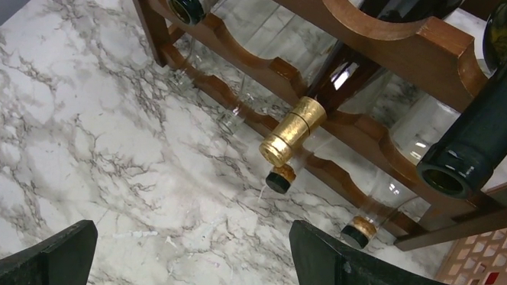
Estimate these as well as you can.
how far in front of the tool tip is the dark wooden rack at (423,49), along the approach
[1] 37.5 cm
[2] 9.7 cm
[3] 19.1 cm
2
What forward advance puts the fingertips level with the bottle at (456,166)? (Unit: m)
0.028 m
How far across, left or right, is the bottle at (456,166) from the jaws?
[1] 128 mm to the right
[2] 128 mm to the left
1
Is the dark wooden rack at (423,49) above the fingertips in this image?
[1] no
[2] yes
2
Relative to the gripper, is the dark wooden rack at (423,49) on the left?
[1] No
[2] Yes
1
